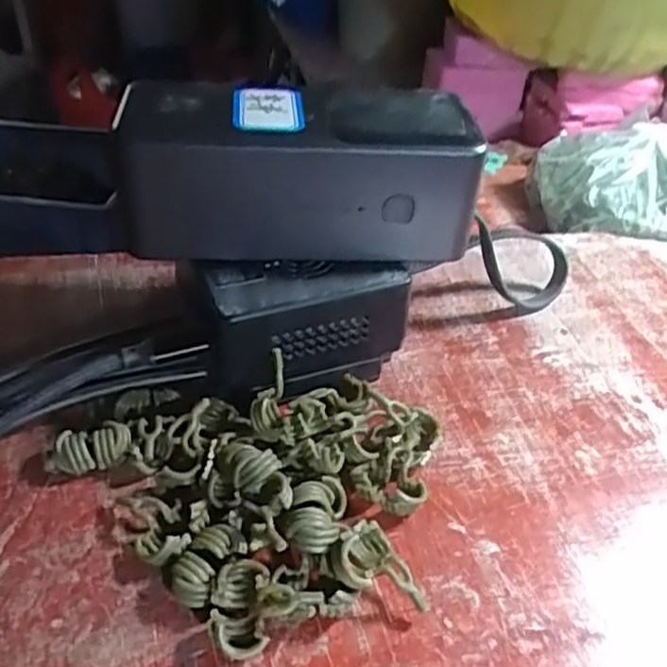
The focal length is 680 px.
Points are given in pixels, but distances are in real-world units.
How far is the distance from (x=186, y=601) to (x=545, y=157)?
1.148 ft

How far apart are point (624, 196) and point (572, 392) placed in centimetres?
16.2

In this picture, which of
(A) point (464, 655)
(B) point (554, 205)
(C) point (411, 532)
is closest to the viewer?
(A) point (464, 655)

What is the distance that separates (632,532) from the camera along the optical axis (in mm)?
234

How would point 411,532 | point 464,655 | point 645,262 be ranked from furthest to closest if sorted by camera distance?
point 645,262 → point 411,532 → point 464,655

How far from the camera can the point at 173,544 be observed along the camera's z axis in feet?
0.68

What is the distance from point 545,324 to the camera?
12.56 inches

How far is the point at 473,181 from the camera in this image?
0.804 ft

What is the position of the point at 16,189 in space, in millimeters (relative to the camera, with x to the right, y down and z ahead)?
(-437, -199, 938)

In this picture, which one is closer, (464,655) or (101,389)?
(464,655)

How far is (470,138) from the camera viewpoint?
23.9 cm

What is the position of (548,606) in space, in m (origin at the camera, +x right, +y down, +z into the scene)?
(0.067, 0.085, 0.211)

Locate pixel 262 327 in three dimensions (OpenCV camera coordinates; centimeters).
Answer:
(-2.6, -0.2, 24.5)

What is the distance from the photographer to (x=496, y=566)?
22.2cm

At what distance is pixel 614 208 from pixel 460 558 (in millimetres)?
249

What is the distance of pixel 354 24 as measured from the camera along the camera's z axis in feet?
2.42

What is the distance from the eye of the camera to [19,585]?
0.670ft

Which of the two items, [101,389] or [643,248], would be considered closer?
[101,389]

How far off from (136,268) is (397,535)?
186mm

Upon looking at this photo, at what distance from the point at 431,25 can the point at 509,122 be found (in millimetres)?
325

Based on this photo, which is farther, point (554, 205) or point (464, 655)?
point (554, 205)

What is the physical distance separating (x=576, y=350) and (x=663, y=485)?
0.07m

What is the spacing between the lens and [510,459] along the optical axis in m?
0.26
